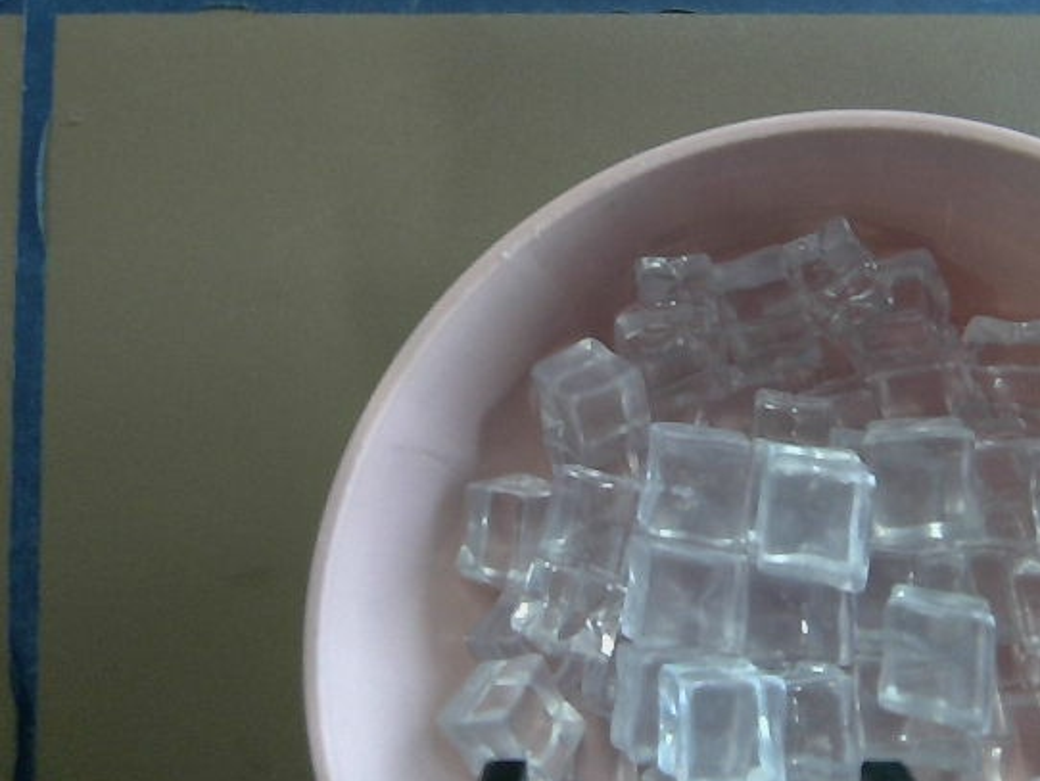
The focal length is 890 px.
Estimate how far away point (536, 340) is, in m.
0.207
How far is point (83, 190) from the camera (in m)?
0.266
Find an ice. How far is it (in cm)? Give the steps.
Position in the image: (816, 490)
Edge pixels: (803, 578), (816, 450)
Size in pixels = √((816 - 803)² + (578 - 450)²) = 129 px
Real size ≈ 2.8 cm
Distance = focal length × real size / size in pixels = 890 × 2.8 / 129 = 19.3 cm
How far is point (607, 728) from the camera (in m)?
0.200
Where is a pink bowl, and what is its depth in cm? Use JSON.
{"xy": [1039, 231], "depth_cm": 18.1}
